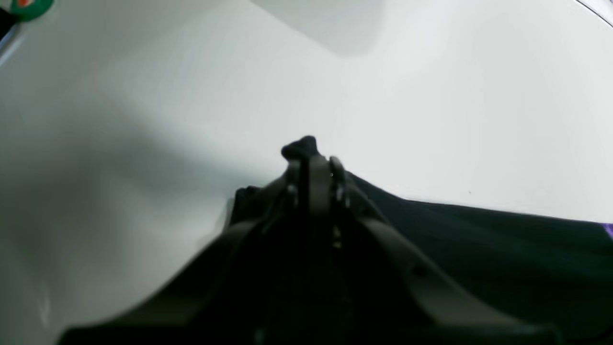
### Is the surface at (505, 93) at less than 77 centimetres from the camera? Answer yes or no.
Yes.

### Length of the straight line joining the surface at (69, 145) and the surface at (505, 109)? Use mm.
Roughly 503 millimetres in a straight line.

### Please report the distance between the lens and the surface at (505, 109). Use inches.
It's 12.9 inches away.

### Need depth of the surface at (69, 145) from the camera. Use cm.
About 26.6 centimetres.

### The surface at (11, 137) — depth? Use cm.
The depth is 26.2 centimetres.

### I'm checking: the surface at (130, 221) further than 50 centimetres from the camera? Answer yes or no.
No.

